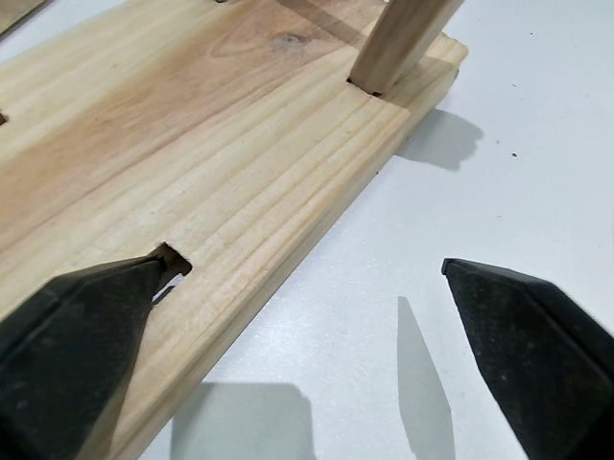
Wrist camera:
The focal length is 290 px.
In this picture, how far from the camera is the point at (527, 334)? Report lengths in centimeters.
Looks like 6.4 cm.
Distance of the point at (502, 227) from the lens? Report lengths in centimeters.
I'd estimate 14.0 cm.
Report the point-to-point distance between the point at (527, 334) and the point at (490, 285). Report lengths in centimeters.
They're about 1.5 cm apart.
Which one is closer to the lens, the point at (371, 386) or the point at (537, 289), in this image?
The closer one is the point at (537, 289).
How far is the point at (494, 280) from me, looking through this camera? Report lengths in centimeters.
I'd estimate 7.4 cm.
